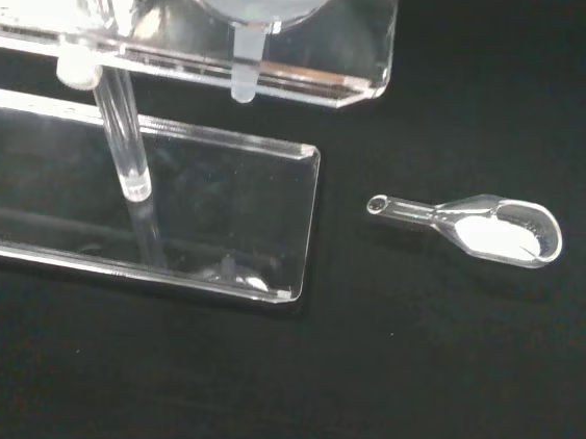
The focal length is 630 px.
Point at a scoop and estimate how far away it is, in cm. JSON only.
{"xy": [488, 228], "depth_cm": 35.7}
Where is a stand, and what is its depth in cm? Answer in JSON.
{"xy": [129, 200], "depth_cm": 35.6}
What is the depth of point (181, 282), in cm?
33.9
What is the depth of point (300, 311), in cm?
33.8
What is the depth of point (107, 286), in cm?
33.6
